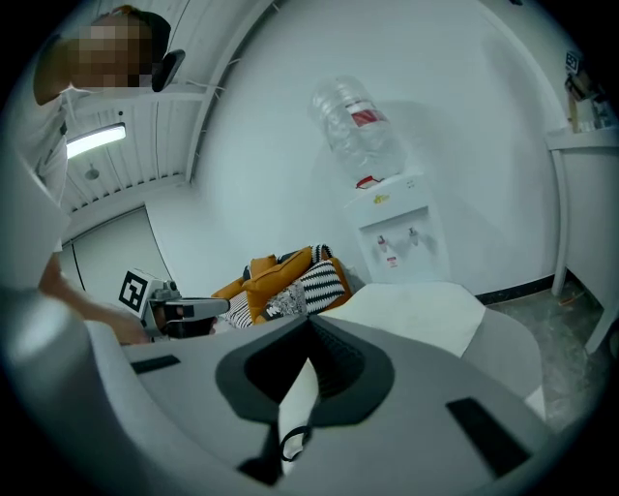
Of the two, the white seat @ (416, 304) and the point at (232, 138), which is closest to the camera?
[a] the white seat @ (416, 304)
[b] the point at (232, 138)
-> a
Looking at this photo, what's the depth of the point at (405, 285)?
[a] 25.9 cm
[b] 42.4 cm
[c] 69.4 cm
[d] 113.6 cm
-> b
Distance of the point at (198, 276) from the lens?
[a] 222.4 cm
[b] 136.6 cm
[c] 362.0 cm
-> a
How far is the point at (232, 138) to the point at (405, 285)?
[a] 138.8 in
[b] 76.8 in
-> b
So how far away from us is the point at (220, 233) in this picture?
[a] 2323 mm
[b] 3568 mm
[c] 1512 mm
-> a
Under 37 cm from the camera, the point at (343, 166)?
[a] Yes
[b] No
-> b
